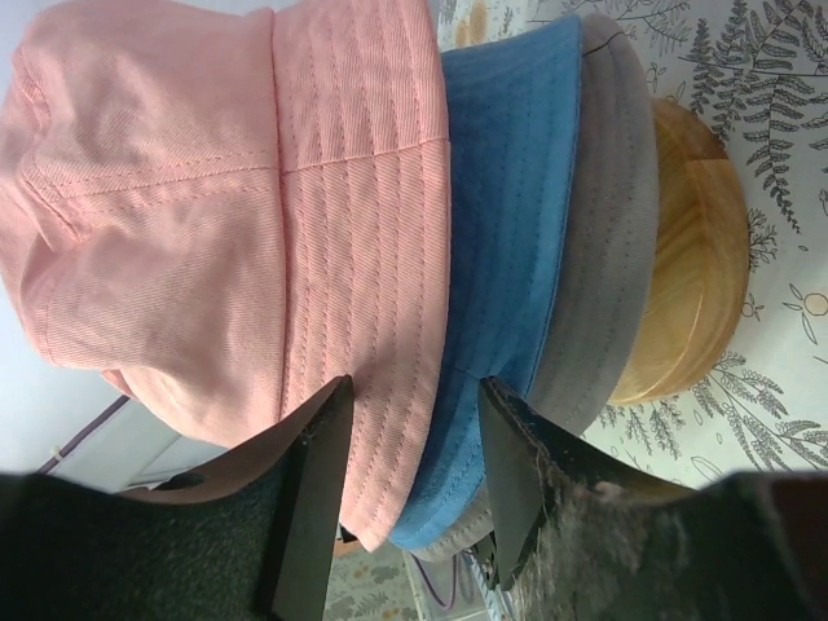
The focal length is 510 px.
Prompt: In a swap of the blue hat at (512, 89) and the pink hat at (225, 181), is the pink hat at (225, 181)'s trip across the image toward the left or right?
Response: Right

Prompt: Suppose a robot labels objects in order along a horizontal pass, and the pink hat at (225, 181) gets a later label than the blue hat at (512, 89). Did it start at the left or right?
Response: Right

